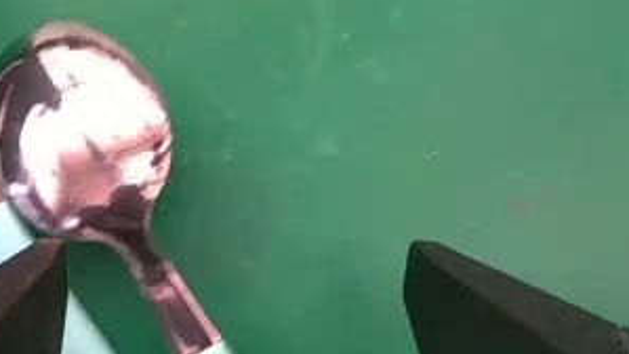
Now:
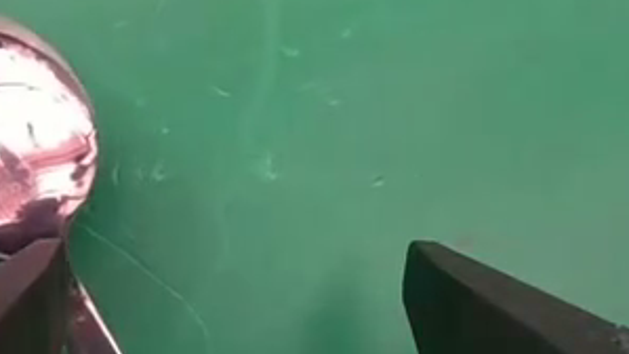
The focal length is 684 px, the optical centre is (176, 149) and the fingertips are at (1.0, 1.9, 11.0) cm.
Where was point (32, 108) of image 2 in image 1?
[110, 102]
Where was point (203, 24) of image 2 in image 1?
[258, 13]
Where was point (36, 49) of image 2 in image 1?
[110, 50]
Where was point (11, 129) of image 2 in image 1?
[95, 122]
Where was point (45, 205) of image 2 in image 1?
[128, 190]
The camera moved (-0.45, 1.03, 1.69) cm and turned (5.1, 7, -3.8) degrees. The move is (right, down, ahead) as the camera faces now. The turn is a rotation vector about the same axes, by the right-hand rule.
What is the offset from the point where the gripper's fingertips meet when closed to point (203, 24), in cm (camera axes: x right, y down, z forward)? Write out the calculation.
Match in image 1: (258, 13)
Lens distortion: small
With the camera's turn undone = (258, 13) rotated by (-5.1, -7, 3.8) degrees = (180, 79)
Parallax in y = 79 - 24 = 55 px
Pixels from centre = 79 - 149 = -70 px
Depth = (focal length * move down - pixels from centre * move ahead) / parallax = (684 * 1.03 - (-70) * 1.69) / 55 = (704.52 - (-118.3)) / 55 = 822.82 / 55 = 15.0 cm
Right of the camera = (x - centre x) * depth / focal length = (203 - 176) * 15.0 / 684 = 0.6 cm
Down from the camera = (y - centre y) * depth / focal length = (24 - 149) * 15.0 / 684 = -2.7 cm
Offset = (right, down, depth) - fingertips = (0.6, -2.7, 15.0) - (1.0, 1.9, 11.0) = (-0.4, -4.6, 4.0) cm
If I closed now, would that point be between the fingertips? no
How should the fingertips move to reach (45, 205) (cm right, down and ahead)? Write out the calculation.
Match in image 1: (128, 190)
Lens distortion: small
With the camera's turn undone = (128, 190) rotated by (-5.1, -7, 3.8) degrees = (37, 247)
Parallax in y = 247 - 205 = 42 px
Pixels from centre = 247 - 149 = 98 px
Depth = (focal length * move down - pixels from centre * move ahead) / parallax = (684 * 1.03 - 98 * 1.69) / 42 = (704.52 - 165.62) / 42 = 538.9 / 42 = 12.8 cm
Right of the camera = (x - centre x) * depth / focal length = (45 - 176) * 12.8 / 684 = -2.5 cm
Down from the camera = (y - centre y) * depth / focal length = (205 - 149) * 12.8 / 684 = 1.0 cm
Offset = (right, down, depth) - fingertips = (-2.5, 1.0, 12.8) - (1.0, 1.9, 11.0) = (-3.5, -0.9, 1.8) cm
If I closed now, would that point be between the fingertips? no
